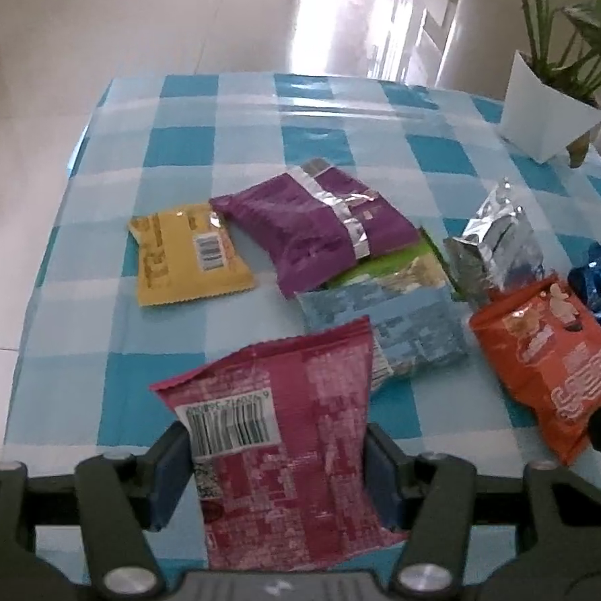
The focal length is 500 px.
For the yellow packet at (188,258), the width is 58 millimeters.
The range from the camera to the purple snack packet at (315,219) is 287 millimeters.
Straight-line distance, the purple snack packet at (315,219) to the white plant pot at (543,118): 287 millimeters.
